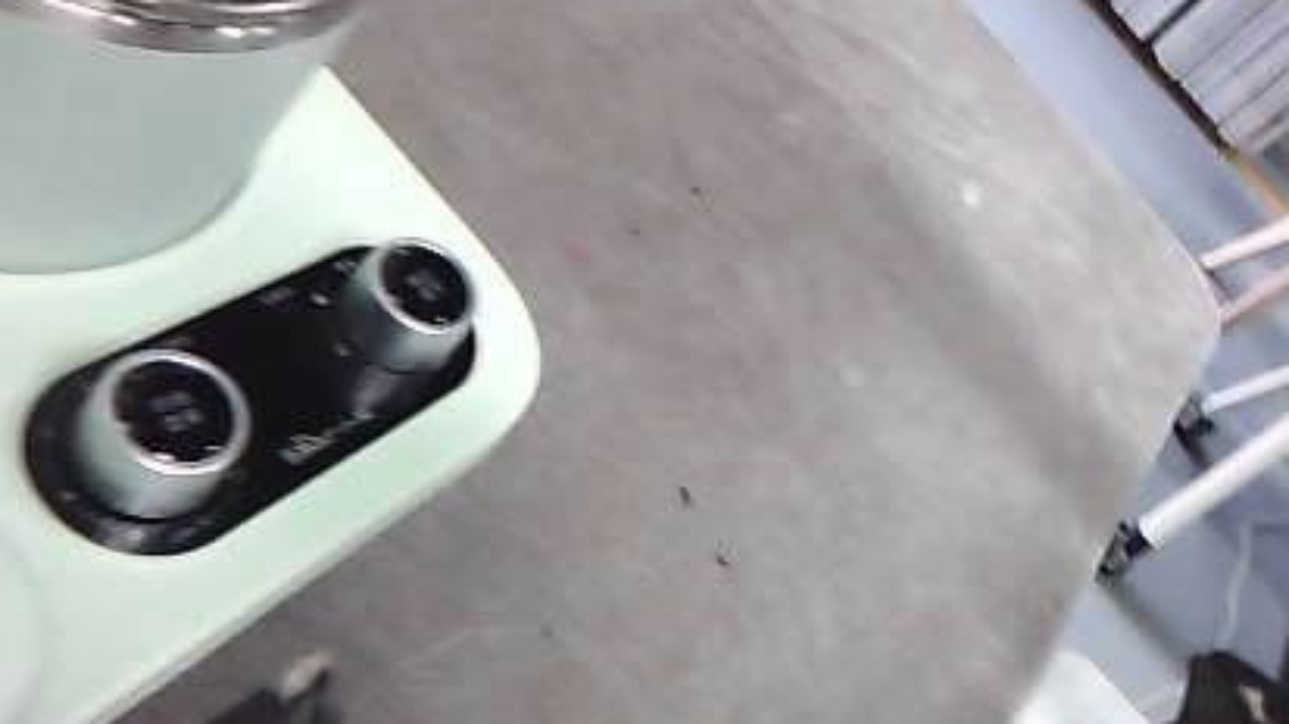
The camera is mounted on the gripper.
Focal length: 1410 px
With columns numbered from the right edge, is the column shift that would bring the knob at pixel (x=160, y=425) to the centre negative or positive?
Negative.
To slip past the knob without contact, should the gripper travel along the left or right part of the frame?
Right.
